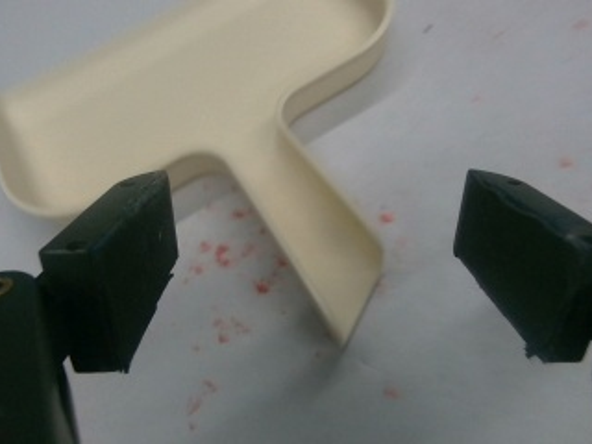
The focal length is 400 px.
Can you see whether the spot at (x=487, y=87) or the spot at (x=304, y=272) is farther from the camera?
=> spot at (x=487, y=87)
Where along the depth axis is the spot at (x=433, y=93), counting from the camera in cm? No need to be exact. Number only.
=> 18
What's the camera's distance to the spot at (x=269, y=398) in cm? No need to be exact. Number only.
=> 13
